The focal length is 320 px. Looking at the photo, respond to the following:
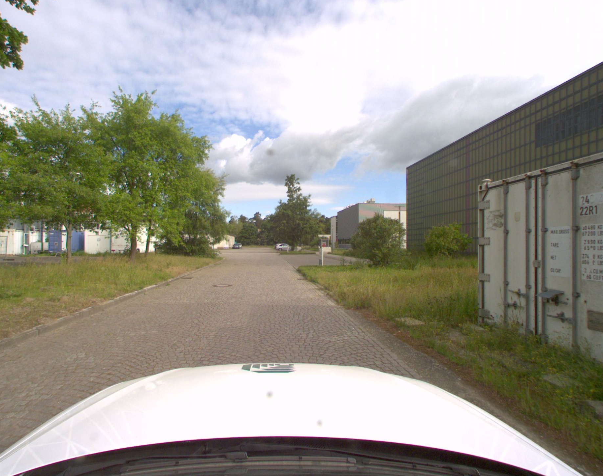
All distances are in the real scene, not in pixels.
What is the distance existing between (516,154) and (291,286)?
1974 cm

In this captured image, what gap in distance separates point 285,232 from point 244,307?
47678 mm

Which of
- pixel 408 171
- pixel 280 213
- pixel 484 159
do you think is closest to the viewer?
pixel 484 159

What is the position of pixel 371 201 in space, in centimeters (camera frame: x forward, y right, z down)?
(6964, 1413, -746)

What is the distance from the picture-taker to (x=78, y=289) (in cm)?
837

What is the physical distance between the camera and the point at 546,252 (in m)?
4.88

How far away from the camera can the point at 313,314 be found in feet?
23.0

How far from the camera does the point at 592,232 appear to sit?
167 inches

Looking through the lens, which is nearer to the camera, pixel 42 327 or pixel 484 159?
pixel 42 327

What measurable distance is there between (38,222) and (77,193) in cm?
197

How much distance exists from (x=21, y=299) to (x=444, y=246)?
16544mm

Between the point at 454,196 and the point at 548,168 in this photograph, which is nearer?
the point at 548,168

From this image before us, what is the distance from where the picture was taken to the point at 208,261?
24696 millimetres

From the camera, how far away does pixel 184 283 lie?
41.1 ft

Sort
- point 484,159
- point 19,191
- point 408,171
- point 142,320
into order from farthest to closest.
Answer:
point 408,171 > point 484,159 > point 19,191 > point 142,320

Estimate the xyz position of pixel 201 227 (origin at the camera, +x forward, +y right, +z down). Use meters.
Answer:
(26.97, -8.89, -0.86)

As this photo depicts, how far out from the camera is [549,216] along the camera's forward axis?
4819mm

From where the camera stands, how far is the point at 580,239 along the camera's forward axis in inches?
174

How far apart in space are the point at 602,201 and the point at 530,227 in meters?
1.09

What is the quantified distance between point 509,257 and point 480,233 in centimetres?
80

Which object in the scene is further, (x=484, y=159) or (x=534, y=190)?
(x=484, y=159)

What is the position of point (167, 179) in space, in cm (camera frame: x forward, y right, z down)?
(2037, -904, -385)

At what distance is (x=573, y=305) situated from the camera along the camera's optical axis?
4.44 m
